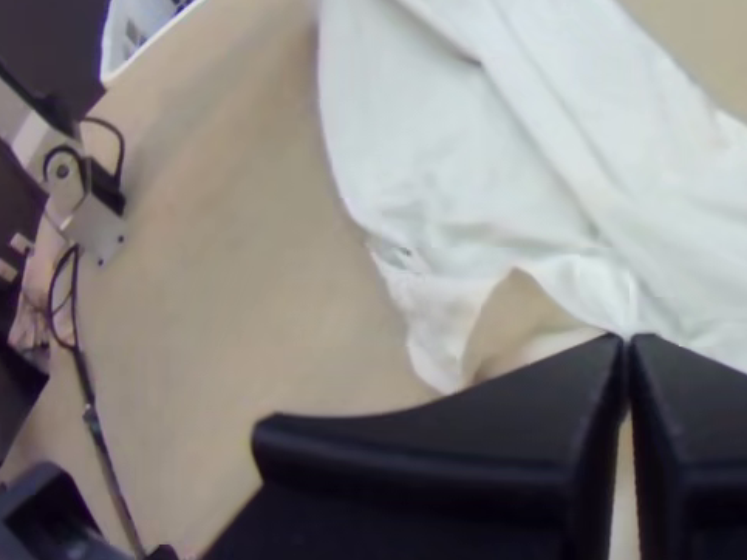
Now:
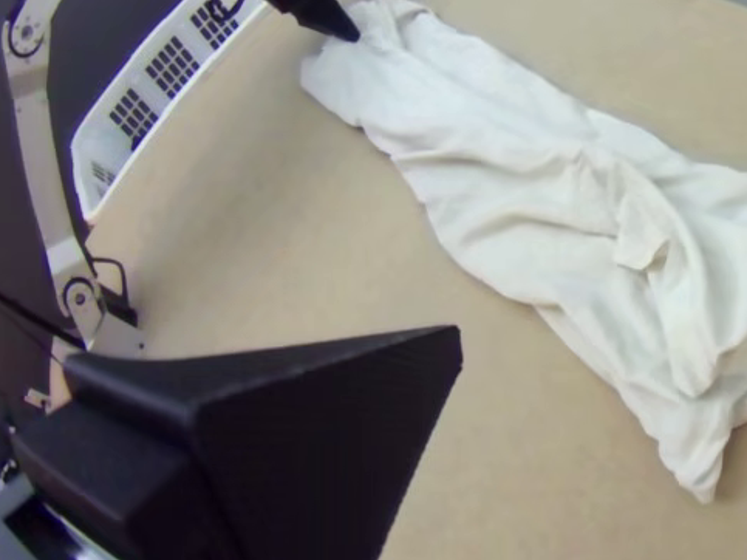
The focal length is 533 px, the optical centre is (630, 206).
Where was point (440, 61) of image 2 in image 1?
[548, 2]
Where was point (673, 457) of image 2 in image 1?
out of view
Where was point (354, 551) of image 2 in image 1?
on the gripper
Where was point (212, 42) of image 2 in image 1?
out of view
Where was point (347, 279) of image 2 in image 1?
[375, 233]
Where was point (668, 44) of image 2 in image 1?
out of view
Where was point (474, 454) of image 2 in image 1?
hidden
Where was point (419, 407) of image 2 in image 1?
on the gripper
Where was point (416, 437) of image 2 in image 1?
on the gripper
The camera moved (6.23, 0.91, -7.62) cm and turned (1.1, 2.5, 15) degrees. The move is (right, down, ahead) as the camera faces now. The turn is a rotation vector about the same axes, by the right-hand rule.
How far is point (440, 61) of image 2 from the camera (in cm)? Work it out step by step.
Match in image 1: (548, 2)
Lens distortion: too large to triangulate
Depth by eye ~ 48.2 cm
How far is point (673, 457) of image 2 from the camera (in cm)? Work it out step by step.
Match in image 1: out of view, so can't triangulate
Depth by eye ~ 27.7 cm
